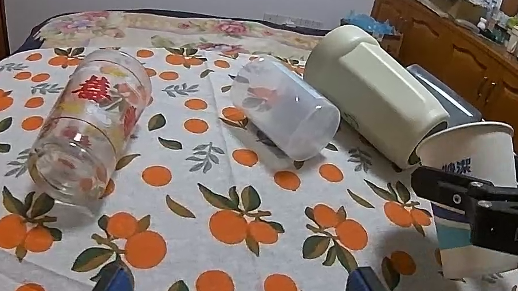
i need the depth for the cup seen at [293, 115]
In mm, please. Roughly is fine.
258 mm.
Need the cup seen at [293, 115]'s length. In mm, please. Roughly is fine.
93 mm.
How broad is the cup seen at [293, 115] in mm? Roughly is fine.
51 mm.
